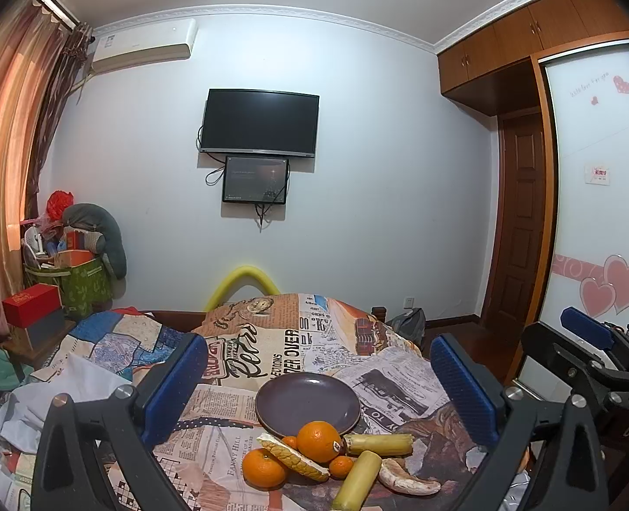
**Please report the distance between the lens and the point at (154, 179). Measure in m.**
1.476 m.

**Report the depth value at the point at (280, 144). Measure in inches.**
61.1 in.

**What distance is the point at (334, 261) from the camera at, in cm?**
184.6 cm.

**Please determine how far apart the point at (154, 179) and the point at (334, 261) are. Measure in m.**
1.356 m.

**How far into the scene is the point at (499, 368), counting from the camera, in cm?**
147.8 cm.

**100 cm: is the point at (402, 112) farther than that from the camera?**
Yes.

